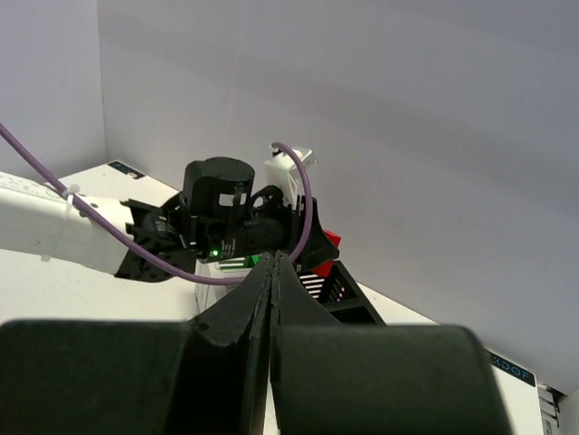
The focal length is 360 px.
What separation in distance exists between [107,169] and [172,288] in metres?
0.470

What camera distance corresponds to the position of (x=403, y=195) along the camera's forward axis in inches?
25.62

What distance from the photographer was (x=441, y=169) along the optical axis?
60.3cm

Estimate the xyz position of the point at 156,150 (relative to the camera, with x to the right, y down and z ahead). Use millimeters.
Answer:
(-340, -184, 905)

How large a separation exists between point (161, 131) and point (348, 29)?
1.680 feet

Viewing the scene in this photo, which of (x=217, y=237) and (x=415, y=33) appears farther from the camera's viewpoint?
(x=415, y=33)

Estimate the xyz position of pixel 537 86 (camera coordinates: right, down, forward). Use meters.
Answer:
(0.356, -0.195, 0.502)

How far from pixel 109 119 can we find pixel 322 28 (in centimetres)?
63.9

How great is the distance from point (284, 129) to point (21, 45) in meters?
0.555

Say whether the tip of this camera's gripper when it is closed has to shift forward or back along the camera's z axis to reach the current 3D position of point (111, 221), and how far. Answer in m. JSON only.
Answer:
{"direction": "forward", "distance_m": 0.185}

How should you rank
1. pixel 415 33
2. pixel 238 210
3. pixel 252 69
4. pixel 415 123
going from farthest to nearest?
1. pixel 252 69
2. pixel 415 123
3. pixel 415 33
4. pixel 238 210

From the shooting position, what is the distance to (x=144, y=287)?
627mm

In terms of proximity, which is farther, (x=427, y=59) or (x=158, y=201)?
(x=158, y=201)

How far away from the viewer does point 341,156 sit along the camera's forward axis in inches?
26.70

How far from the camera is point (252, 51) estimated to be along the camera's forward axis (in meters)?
0.681

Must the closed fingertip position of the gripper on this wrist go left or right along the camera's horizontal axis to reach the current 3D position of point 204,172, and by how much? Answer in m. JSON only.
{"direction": "left", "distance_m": 0.078}

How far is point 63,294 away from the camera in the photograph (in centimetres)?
57.7

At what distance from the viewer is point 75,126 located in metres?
0.880

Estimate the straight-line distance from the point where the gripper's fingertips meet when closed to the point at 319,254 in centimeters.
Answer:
34.1

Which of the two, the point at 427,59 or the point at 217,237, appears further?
the point at 427,59

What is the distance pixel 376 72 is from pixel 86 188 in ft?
2.292

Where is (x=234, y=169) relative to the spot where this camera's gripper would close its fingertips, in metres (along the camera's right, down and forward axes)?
(-0.052, -0.072, 0.226)

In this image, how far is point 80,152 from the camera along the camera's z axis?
922 millimetres

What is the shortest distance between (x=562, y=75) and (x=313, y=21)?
38.7cm

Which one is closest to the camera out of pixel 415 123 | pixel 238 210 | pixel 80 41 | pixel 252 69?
pixel 238 210

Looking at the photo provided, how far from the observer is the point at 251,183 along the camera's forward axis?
37.7 centimetres

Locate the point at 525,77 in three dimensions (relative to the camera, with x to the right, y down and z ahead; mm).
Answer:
(339, -209, 505)
